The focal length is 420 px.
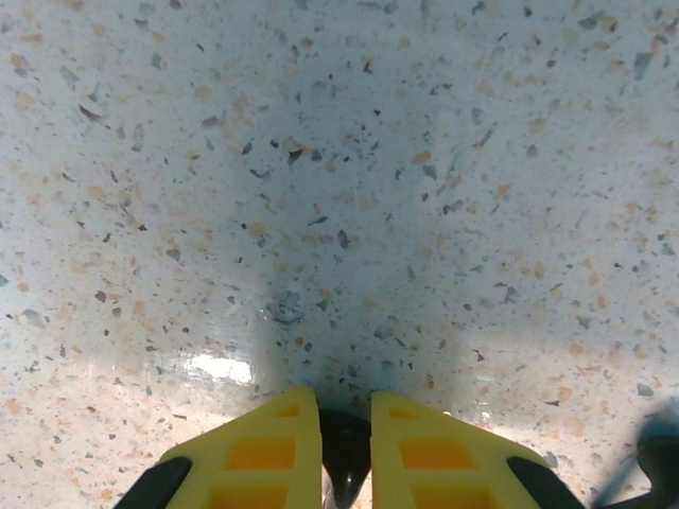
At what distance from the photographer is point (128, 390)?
0.315 ft

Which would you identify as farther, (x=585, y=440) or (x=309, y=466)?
(x=585, y=440)

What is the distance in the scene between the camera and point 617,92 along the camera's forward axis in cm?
7.4

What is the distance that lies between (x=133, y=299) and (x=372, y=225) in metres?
0.054

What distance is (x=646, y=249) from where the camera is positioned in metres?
0.082

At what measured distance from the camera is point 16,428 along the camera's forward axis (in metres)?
0.100

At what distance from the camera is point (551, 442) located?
97mm

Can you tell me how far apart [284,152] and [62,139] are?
43 mm

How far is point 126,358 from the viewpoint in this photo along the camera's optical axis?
94mm

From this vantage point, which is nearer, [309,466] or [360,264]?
[309,466]

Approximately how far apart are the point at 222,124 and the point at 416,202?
1.56 inches

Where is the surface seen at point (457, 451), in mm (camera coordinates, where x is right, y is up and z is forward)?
(20, -32, 70)

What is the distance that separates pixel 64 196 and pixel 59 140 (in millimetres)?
11

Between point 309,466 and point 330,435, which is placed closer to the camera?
point 309,466

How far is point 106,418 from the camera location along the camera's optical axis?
9.9 centimetres

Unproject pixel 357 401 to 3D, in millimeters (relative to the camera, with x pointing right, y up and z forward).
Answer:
(4, -33, 95)

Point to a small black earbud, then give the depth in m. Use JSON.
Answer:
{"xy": [347, 455], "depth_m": 0.091}

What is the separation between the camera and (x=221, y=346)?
92 millimetres
